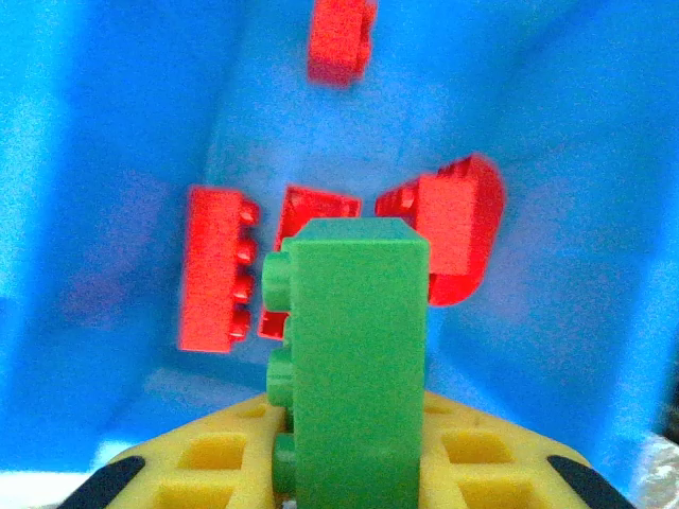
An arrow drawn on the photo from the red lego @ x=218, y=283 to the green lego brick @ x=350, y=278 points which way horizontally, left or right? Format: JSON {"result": "right"}
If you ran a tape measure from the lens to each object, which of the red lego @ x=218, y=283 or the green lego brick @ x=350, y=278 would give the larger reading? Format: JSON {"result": "the red lego"}
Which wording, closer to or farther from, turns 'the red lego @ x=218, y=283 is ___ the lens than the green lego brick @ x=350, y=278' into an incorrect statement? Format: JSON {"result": "closer to"}
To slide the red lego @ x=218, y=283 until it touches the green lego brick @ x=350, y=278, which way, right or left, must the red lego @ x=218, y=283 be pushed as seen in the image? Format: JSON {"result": "right"}
